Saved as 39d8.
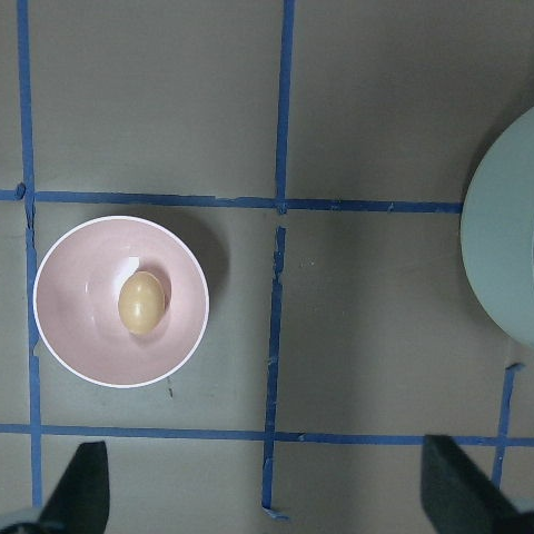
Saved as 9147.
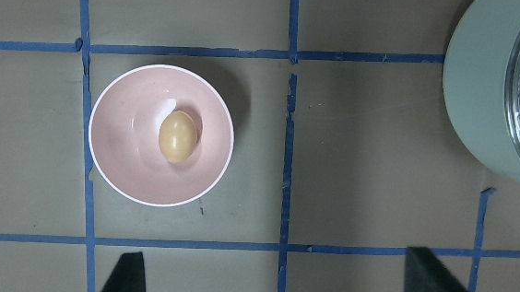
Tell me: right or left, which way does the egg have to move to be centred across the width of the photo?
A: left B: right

B

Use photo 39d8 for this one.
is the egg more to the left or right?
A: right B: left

B

